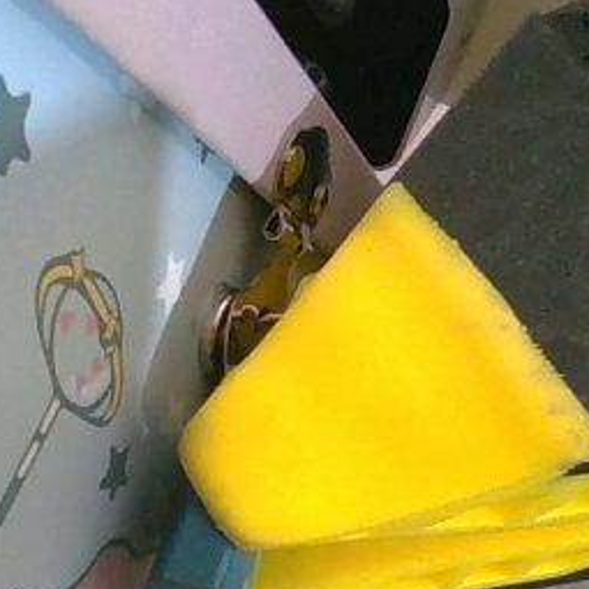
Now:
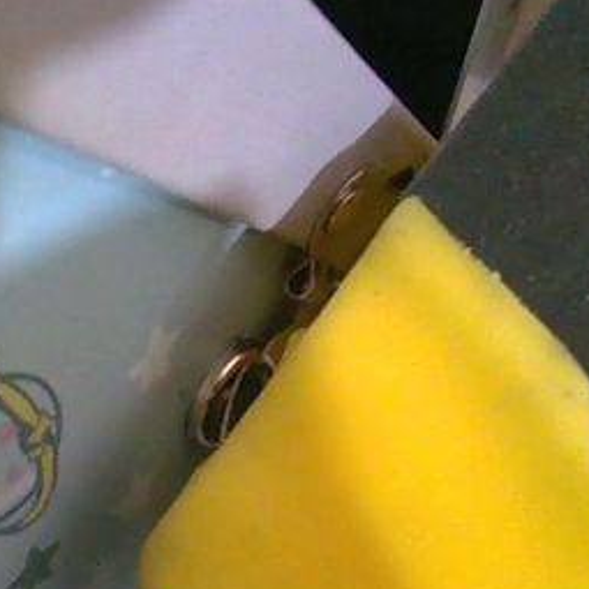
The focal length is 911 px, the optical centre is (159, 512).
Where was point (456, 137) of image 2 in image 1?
moved
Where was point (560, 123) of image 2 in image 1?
moved
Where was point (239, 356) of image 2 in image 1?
moved
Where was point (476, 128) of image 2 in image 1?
moved
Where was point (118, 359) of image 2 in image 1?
moved
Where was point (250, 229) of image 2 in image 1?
moved
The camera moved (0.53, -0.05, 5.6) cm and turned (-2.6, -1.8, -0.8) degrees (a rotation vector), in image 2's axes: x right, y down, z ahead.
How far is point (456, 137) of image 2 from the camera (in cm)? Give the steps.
Same point in image 1: it moved, so can't triangulate
Depth by eye ≈ 7.2 cm
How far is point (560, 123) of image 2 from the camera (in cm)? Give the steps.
Same point in image 1: it moved, so can't triangulate
Depth by eye ≈ 7.2 cm
